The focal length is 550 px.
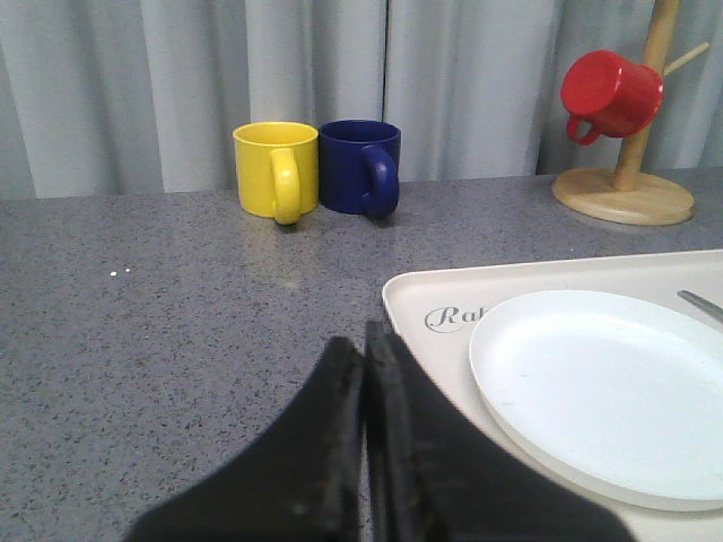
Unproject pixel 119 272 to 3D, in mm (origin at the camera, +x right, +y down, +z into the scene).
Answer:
(-210, 23, 481)

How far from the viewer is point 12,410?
0.335 metres

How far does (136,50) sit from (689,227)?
60.7 cm

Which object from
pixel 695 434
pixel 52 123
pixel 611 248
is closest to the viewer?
pixel 695 434

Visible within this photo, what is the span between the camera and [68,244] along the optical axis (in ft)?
1.725

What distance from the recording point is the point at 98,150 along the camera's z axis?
621mm

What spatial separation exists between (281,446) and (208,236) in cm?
49.1

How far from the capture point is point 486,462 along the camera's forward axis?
71 mm

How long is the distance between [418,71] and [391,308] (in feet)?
1.040

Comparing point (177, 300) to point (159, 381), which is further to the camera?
point (177, 300)

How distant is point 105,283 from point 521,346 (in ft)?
1.101

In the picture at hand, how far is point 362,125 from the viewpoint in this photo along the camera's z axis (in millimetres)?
632

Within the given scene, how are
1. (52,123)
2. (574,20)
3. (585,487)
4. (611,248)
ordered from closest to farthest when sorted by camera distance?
(585,487)
(611,248)
(52,123)
(574,20)

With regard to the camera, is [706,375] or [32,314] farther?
[32,314]

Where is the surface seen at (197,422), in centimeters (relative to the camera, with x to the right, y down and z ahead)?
(-9.7, 10.4, 32.7)

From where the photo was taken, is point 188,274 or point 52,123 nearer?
point 188,274

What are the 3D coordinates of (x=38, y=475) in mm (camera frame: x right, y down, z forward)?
(-170, 121, 293)

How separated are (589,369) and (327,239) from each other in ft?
0.875

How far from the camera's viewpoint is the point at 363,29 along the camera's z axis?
59.8cm

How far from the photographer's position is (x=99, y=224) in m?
0.564

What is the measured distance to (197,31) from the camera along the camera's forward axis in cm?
58.2

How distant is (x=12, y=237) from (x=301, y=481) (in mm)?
574

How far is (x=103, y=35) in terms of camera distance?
588mm
